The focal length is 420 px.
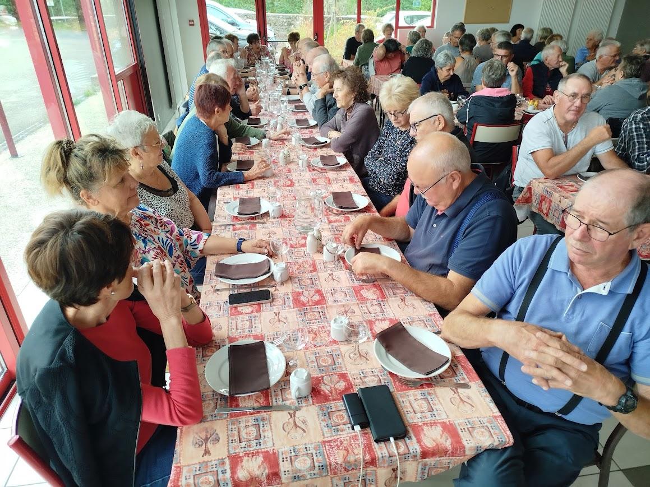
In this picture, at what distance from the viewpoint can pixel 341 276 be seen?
1879mm

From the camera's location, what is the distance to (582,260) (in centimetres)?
135

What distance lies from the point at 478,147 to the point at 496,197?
2.39m

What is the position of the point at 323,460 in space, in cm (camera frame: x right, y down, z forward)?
(0, 56, 109)

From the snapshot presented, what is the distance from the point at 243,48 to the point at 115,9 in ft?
8.09

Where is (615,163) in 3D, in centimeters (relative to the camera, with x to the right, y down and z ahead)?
(210, -58, 306)

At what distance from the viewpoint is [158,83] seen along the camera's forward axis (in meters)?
8.36

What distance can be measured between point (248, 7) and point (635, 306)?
1038 centimetres

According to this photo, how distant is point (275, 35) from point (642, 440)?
34.2 feet

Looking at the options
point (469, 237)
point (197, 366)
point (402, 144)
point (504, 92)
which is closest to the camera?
point (197, 366)

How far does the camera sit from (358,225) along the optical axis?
2096 millimetres

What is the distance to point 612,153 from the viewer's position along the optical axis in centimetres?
303

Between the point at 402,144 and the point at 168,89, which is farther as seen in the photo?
the point at 168,89

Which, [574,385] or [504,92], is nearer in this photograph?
[574,385]

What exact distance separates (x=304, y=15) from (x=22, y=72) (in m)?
8.00

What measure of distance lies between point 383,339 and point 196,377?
2.05 ft

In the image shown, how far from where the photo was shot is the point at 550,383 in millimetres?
1312

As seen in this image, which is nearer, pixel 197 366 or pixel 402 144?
pixel 197 366

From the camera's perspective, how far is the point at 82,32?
16.3 feet

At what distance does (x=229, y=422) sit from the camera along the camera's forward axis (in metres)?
1.20

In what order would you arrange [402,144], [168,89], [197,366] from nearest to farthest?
[197,366]
[402,144]
[168,89]

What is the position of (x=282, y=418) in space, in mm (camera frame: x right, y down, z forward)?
(-122, 500, 1207)

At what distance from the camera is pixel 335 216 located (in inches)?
95.8
